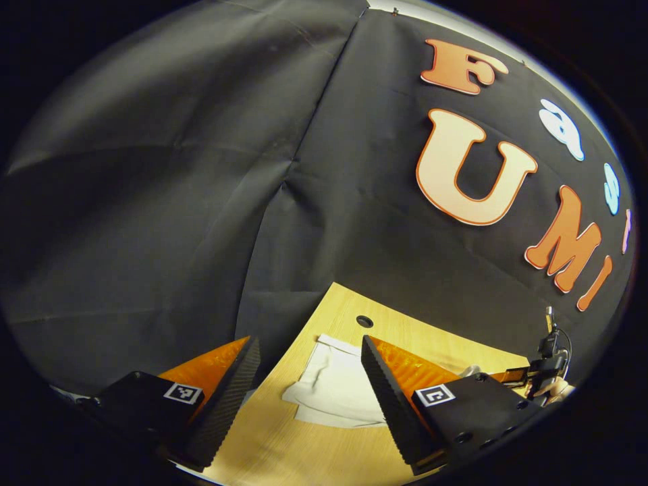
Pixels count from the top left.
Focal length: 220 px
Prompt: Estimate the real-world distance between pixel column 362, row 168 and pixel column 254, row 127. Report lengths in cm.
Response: Roughly 28.3 cm in a straight line.

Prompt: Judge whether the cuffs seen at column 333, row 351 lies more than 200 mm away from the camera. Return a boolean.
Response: True

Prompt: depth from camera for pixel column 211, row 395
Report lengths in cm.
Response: I'd say 6.1 cm.

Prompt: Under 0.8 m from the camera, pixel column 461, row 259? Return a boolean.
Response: True

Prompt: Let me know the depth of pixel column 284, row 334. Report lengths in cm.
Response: Close to 63.1 cm.

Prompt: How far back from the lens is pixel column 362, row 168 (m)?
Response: Somewhere near 0.516 m.

